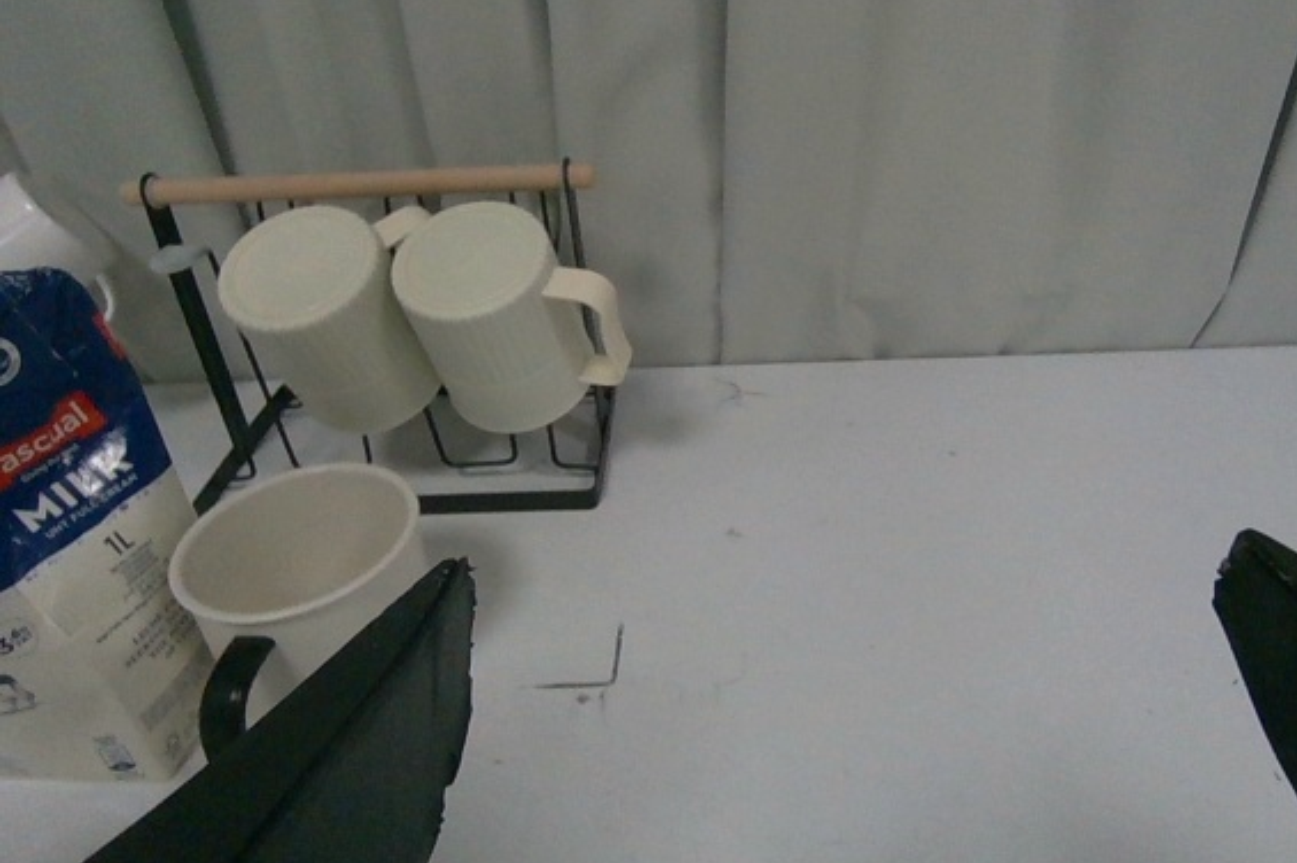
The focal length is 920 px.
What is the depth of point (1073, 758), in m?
0.37
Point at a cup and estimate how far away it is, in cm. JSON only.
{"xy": [299, 561], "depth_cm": 41.5}
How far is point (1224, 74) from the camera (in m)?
0.51
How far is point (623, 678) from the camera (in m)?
0.41
